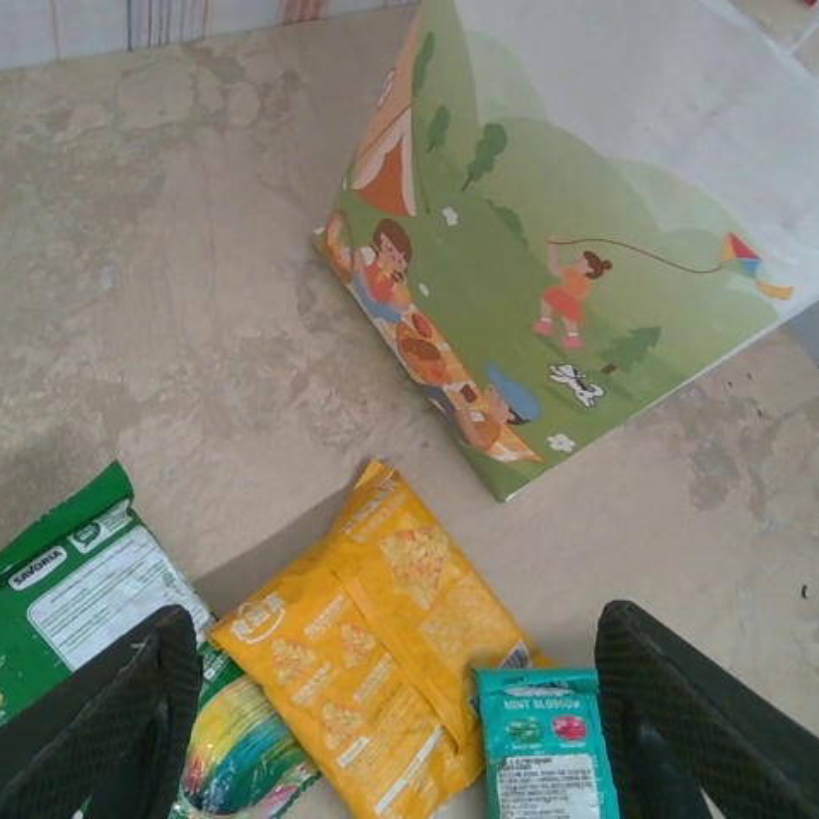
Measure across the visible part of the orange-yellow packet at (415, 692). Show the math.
Physical span ≈ 13.7 cm
Opposite edges: (306, 555), (479, 772)
Span in the image = √((479 - 306)² + (772 - 555)²) = 278 px
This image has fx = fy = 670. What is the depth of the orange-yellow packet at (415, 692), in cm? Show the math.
Distance from the camera = focal length · physical span / span in the image = 670 · 13.7 / 278 = 33.0 cm
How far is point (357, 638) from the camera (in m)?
0.31
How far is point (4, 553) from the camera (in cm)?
25.2
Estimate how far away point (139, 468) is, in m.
0.33
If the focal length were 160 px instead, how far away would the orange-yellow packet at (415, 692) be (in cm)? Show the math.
Distance from the camera = focal length · physical span / span in the image = 160 · 13.7 / 278 = 7.9 cm
